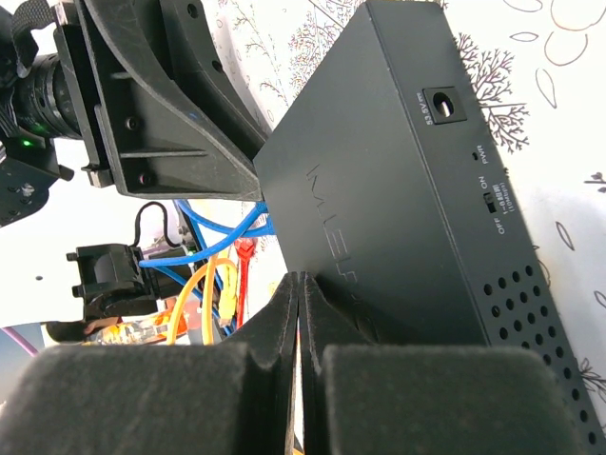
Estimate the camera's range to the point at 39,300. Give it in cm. The depth of the point at 39,300 is 38 centimetres.
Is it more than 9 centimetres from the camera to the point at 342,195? yes
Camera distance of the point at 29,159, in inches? From the viewpoint of this photo, the point at 29,159 is 10 inches away.
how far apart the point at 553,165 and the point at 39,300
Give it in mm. The vector from the point at 553,165 to the point at 39,300 has a length of 448 millimetres.
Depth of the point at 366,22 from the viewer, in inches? The camera sees the point at 366,22 at a depth of 3 inches.
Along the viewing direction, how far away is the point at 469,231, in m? Seen from the camera, the point at 469,231 lies at a depth of 0.08 metres.
